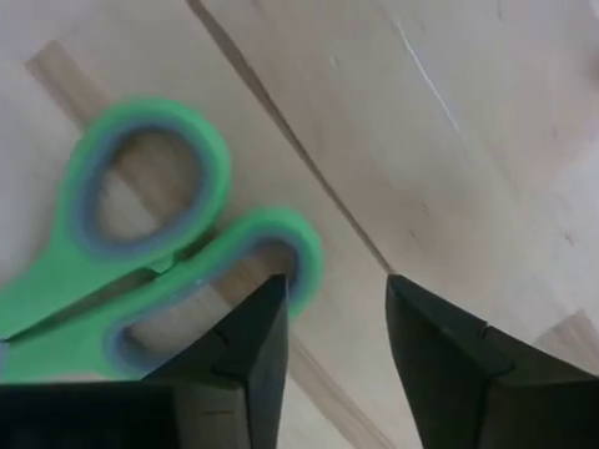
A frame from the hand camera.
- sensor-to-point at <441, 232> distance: 12.1 centimeters
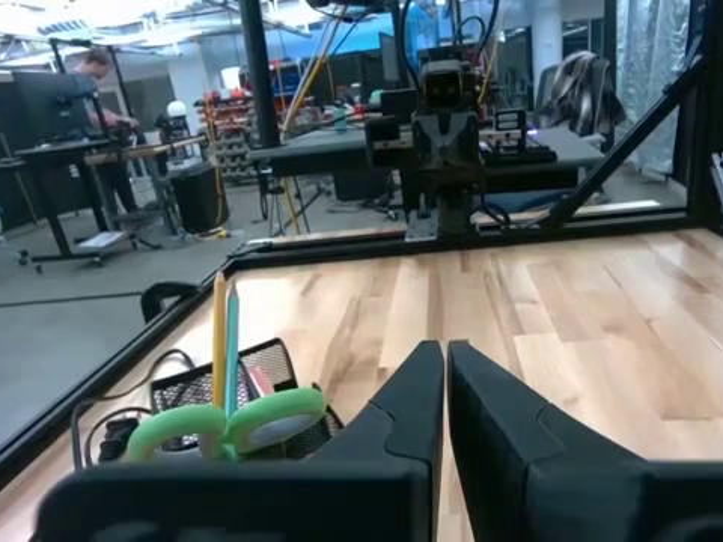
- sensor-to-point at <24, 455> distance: 42.3 centimeters
